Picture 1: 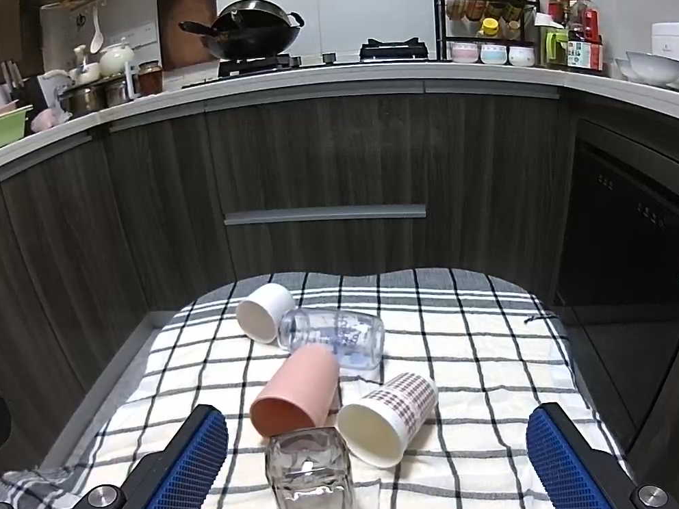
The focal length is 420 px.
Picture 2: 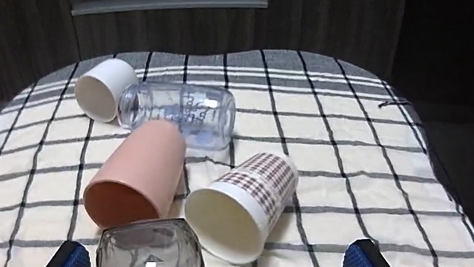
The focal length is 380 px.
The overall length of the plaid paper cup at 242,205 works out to 10.2 centimetres.
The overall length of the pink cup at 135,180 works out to 12.2 centimetres.
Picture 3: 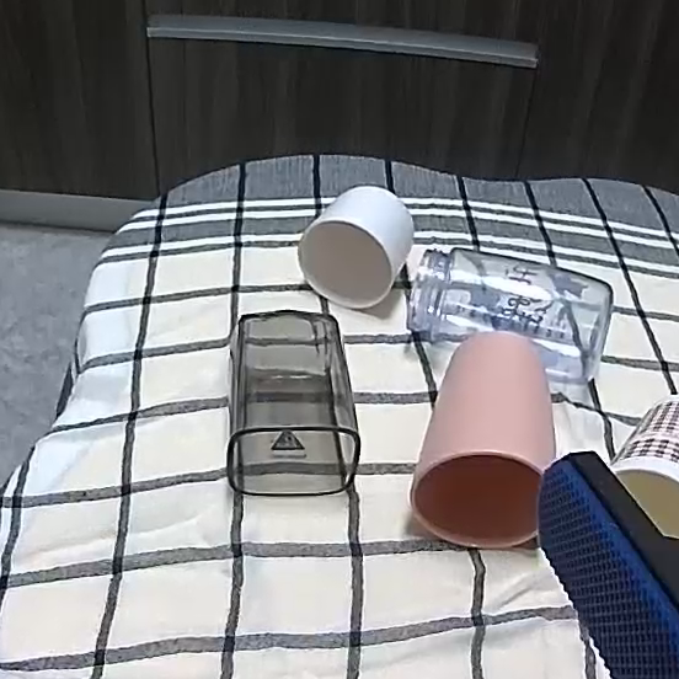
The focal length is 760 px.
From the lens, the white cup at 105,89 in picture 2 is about 44.3 centimetres away.
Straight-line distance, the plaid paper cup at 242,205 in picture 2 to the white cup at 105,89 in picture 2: 25.6 centimetres.
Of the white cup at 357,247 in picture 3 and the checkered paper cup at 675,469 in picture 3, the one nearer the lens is the checkered paper cup.
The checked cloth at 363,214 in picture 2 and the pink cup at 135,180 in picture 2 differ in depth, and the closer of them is the pink cup.
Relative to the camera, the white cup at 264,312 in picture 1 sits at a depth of 55.0 centimetres.
